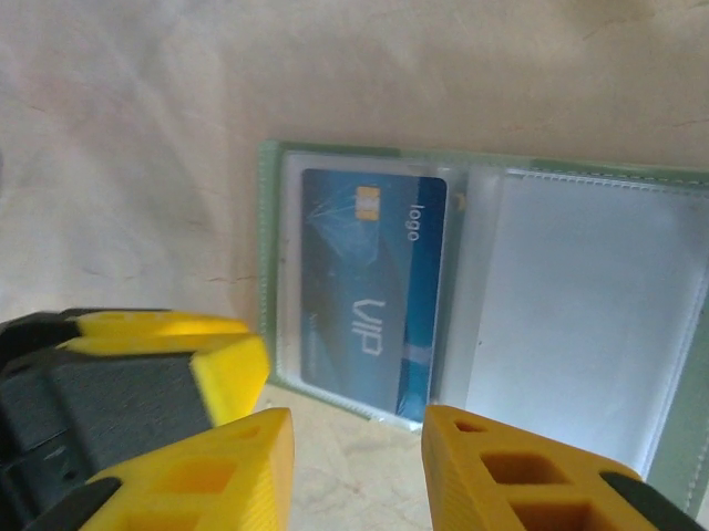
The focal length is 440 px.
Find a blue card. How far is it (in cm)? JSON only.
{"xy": [370, 226], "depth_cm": 14.7}
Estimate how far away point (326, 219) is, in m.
0.155
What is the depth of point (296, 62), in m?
0.162
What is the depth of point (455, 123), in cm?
13.7
